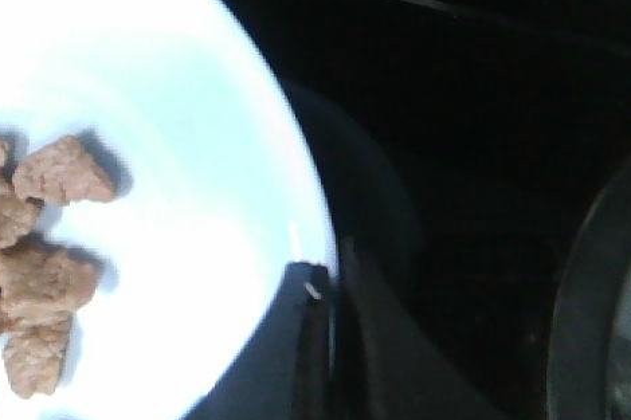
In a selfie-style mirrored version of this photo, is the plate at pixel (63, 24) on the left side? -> No
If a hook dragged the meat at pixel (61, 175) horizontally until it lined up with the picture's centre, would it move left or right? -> Right
